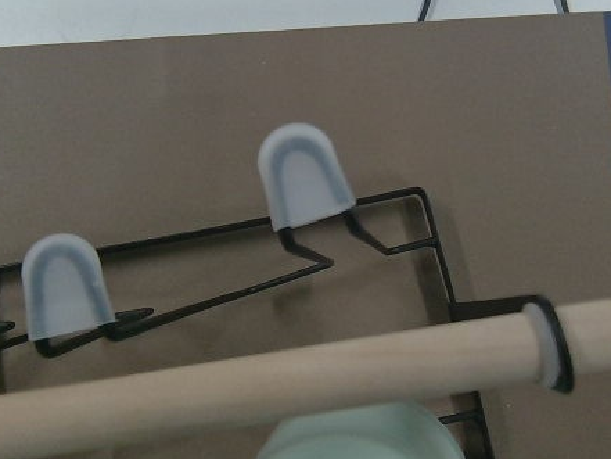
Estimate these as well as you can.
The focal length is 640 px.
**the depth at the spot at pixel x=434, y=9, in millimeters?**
I'd say 435 millimeters.

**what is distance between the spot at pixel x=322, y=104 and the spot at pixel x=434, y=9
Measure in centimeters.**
Roughly 16.2 centimeters in a straight line.

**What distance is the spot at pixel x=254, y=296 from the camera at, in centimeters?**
About 31.5 centimeters.

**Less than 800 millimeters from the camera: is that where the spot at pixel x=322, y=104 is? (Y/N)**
Y

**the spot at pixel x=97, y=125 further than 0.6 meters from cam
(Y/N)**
N

